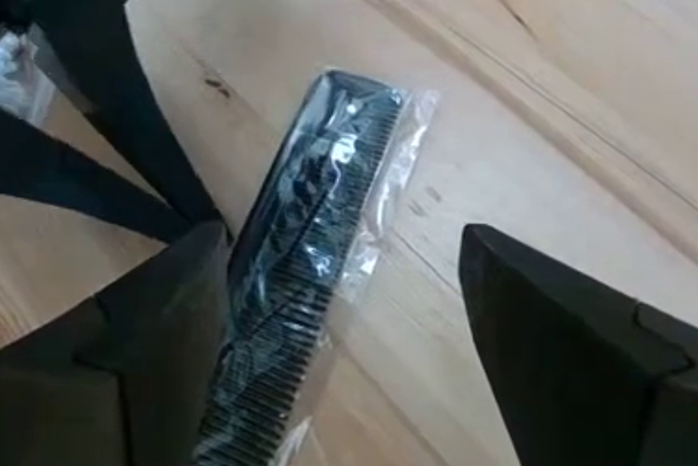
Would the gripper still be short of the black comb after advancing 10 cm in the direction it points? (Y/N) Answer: N.
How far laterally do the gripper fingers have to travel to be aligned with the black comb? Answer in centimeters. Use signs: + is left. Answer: 0.8
